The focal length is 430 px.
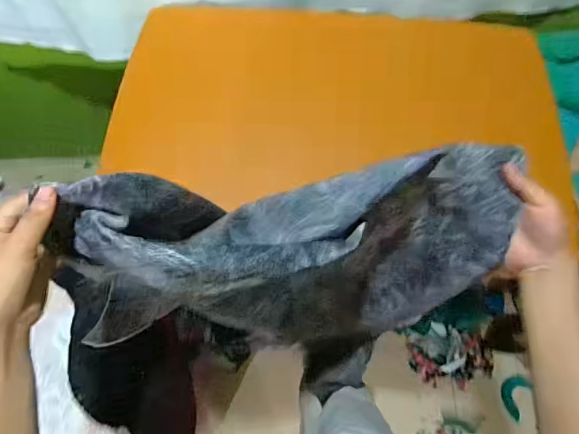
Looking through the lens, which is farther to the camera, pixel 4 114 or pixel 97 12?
pixel 4 114

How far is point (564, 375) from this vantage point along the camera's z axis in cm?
39.0

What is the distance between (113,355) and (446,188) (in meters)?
0.58

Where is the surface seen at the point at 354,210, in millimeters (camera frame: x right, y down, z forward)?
(67, -7, 443)

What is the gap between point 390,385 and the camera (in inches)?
48.00

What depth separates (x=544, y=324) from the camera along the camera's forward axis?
16.15 inches

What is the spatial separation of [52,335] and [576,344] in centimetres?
65.3

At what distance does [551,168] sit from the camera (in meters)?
0.75

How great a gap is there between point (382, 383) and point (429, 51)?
88.2 cm

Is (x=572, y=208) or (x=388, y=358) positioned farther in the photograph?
(x=388, y=358)

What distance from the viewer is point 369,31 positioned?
2.928 feet

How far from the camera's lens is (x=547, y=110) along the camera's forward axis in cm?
74.5

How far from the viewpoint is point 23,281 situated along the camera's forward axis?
0.32 meters

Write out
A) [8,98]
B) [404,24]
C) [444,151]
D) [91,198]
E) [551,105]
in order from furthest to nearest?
[8,98]
[404,24]
[551,105]
[444,151]
[91,198]

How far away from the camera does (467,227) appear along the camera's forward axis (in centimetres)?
46.2

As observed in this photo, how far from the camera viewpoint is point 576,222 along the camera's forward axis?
77.9cm

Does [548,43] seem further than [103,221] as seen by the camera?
Yes

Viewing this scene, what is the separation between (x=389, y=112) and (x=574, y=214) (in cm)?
39.4

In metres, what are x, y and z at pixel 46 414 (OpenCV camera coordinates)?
(-0.345, 0.281, 0.610)

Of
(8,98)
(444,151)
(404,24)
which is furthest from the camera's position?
(8,98)

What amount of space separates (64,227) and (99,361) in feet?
1.28

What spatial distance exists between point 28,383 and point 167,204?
0.636ft

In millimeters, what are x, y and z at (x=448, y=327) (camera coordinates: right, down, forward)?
(461, 318, 1253)
